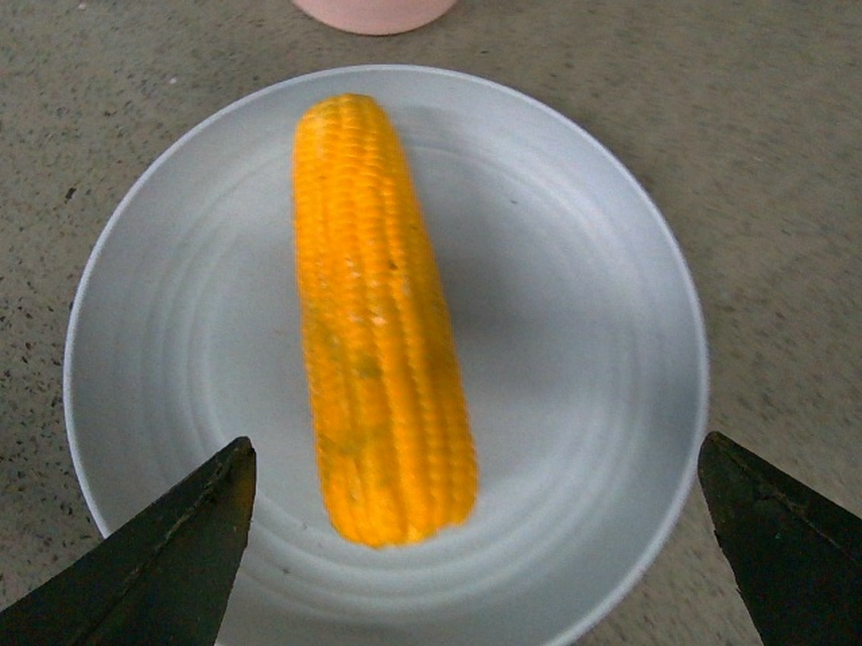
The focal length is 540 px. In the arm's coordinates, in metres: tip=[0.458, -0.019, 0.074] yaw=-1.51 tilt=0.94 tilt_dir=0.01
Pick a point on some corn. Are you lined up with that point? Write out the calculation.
Corn: at (379, 310)
Where the gripper would land if lowered straight down: (441, 488)
Offset right in the image ~ -0.021 m
Offset up in the image ~ 0.050 m
Image right, in the arm's axes = (cos(yaw), sin(yaw)) = (cos(-1.51), sin(-1.51)) = (0.061, -0.998)
Image up, in the arm's axes = (-sin(yaw), cos(yaw)) = (0.998, 0.061)
Move = offset right * image right + offset up * image up = -0.021 * (0.061, -0.998) + 0.050 * (0.998, 0.061) = (0.049, 0.024) m
Target = tip + move = (0.458, -0.019) + (0.049, 0.024) = (0.507, 0.005) m
Length of the move = sqrt(0.049**2 + 0.024**2) = 0.055 m
Lined up (within 0.02 m)? 0.055 >= 0.02, so no
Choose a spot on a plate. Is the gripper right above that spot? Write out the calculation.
Plate: at (579, 338)
Where the gripper would land if lowered straight down: (441, 488)
Offset right in the image ~ 0.056 m
Offset up in the image ~ 0.062 m
Image right, in the arm's axes = (cos(yaw), sin(yaw)) = (cos(-1.51), sin(-1.51)) = (0.061, -0.998)
Image up, in the arm's axes = (-sin(yaw), cos(yaw)) = (0.998, 0.061)
Move = offset right * image right + offset up * image up = 0.056 * (0.061, -0.998) + 0.062 * (0.998, 0.061) = (0.065, -0.052) m
Target = tip + move = (0.458, -0.019) + (0.065, -0.052) = (0.523, -0.071) m
Length of the move = sqrt(0.065**2 + (-0.052)**2) = 0.083 m
Lined up (within 0.02 m)? 0.083 >= 0.02, so no
